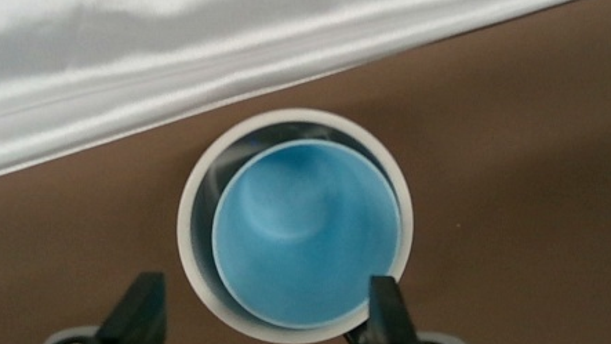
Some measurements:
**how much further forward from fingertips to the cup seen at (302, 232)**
10.2 centimetres

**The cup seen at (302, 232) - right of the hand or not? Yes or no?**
yes

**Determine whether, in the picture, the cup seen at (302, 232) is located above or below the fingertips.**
above

